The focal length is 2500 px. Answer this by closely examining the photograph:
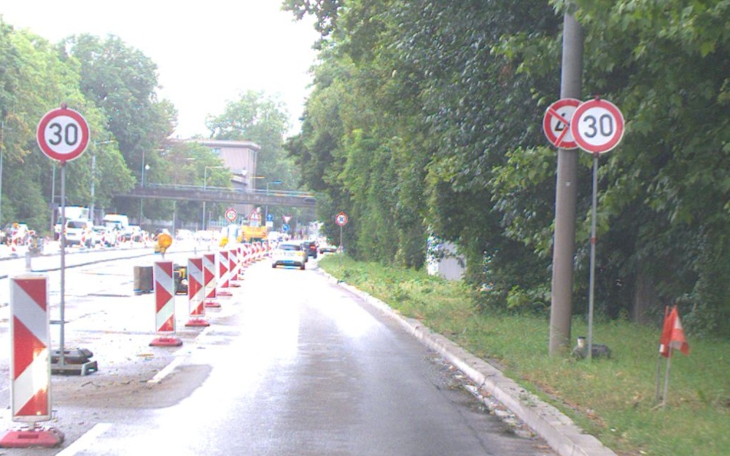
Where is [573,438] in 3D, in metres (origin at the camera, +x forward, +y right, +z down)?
(18.82, 1.57, 1.58)

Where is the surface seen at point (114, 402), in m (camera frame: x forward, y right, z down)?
(22.96, -2.30, 1.59)

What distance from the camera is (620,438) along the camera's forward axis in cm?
1761

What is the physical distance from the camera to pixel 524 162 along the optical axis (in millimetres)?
37557

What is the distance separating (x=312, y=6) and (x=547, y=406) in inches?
1175

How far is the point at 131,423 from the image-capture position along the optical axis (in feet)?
65.9

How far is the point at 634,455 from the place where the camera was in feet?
54.3

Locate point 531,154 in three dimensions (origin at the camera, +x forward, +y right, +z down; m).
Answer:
(31.64, 2.11, -0.93)

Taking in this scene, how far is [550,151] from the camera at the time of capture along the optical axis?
31.7 metres

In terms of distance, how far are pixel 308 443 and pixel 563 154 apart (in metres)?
13.3

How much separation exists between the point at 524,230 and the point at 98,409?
23461mm

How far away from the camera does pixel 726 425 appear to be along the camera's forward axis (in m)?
18.9

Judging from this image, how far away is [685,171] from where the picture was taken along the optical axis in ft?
121

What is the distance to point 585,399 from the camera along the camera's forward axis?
22300mm

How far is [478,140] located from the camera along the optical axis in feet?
125
